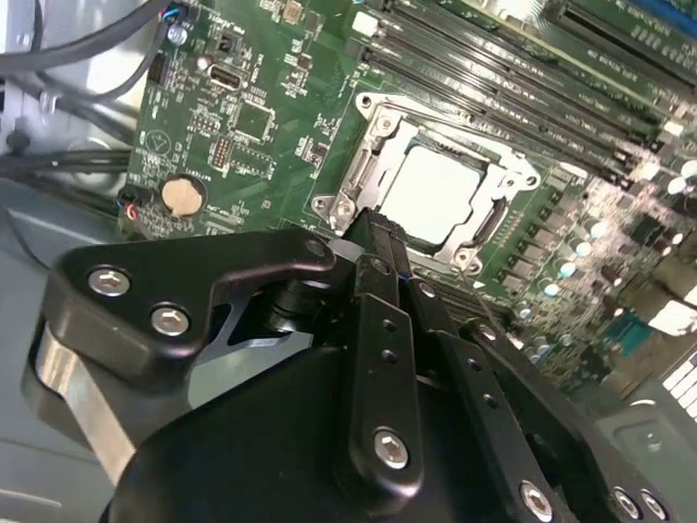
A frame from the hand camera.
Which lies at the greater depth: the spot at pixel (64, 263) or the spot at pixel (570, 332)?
spot at pixel (570, 332)
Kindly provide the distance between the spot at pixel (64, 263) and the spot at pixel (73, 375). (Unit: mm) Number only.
19
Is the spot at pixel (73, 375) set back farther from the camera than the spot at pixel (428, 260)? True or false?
false
